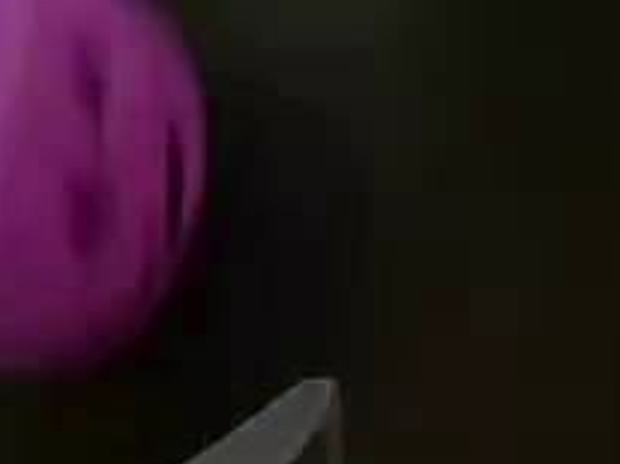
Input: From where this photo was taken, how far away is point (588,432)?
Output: 304 mm
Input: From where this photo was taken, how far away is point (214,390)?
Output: 378 mm
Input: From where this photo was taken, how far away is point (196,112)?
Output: 402 mm
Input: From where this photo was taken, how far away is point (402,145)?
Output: 376 mm
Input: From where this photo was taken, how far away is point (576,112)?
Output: 345 mm
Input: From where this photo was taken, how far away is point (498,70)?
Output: 367 mm
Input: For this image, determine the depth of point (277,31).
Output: 425 mm
